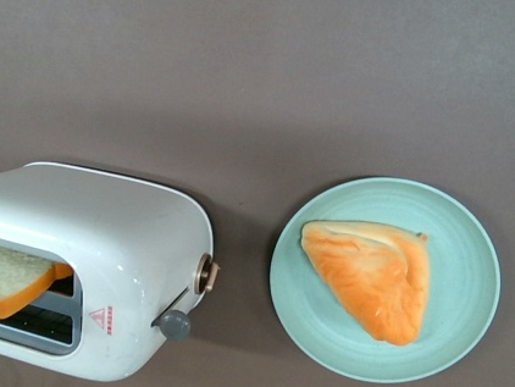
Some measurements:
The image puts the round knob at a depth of 438 mm.
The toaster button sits 344 mm from the camera.
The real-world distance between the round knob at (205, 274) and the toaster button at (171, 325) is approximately 101 mm.
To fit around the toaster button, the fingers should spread 23 mm.
